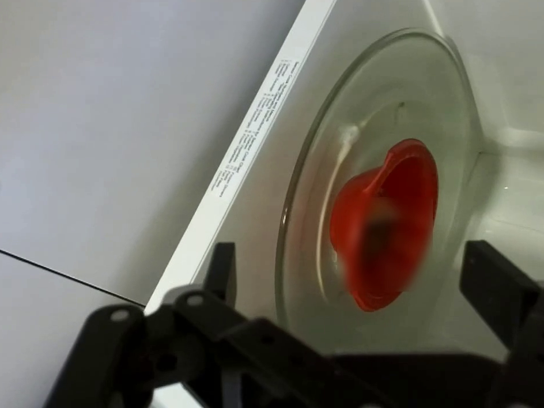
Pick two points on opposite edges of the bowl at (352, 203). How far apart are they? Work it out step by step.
Actual size ≈ 13.8 cm
Edge pixels: (364, 310), (397, 143)
Apparent size = √((397 − 364)² + (310 − 143)²) = 170 px
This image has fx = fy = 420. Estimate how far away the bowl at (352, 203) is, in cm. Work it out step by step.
Depth = focal length × actual size / apparent size = 420 × 13.8 / 170 = 34.1 cm
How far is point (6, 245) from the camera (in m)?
0.261
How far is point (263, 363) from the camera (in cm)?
8.4
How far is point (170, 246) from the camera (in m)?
0.349
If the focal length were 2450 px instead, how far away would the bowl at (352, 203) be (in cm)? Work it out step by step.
Depth = focal length × actual size / apparent size = 2450 × 13.8 / 170 = 198.9 cm
